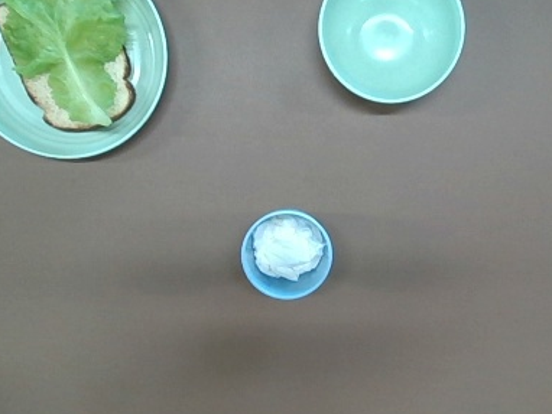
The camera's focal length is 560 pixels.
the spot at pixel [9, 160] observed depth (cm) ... 59.3
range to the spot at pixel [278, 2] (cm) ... 56.7
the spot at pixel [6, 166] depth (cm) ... 59.3
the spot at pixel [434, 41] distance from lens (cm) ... 54.2
